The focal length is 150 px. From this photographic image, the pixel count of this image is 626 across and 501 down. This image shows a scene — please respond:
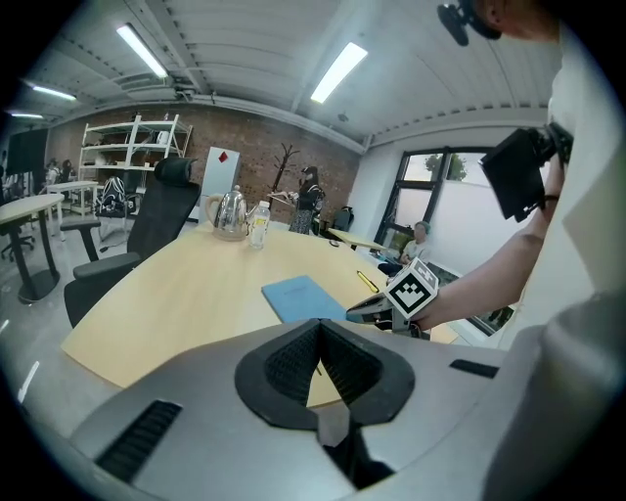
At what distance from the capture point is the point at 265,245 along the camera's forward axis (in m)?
0.667

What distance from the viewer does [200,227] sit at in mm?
626

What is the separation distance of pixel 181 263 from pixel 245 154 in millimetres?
3162

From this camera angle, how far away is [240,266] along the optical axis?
17.31 inches

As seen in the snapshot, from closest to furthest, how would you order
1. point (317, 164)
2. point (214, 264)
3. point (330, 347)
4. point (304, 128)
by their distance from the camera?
point (330, 347)
point (214, 264)
point (304, 128)
point (317, 164)

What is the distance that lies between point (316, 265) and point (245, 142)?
3250 millimetres

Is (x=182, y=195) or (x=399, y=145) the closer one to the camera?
(x=182, y=195)

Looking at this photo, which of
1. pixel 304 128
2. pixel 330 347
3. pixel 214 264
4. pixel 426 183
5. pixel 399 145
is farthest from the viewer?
pixel 304 128

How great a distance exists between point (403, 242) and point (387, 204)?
0.826 metres

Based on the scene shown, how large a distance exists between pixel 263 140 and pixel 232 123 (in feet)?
2.524

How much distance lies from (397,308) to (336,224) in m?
3.232

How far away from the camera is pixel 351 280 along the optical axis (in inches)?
22.95

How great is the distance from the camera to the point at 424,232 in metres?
1.616

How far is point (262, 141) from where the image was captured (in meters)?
2.557

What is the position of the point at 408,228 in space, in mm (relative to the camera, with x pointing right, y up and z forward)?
(1638, 365, 2310)

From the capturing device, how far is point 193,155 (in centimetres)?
221.8

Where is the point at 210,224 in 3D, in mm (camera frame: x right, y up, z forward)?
(-568, 136, 705)

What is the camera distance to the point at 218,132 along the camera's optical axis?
2.218m

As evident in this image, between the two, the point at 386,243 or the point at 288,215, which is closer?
the point at 386,243

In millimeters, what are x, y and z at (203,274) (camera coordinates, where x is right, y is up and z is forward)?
(-299, -68, 342)

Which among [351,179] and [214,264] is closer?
[214,264]

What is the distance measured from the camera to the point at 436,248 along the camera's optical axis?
173.7 cm

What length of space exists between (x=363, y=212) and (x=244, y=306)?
10.092 feet
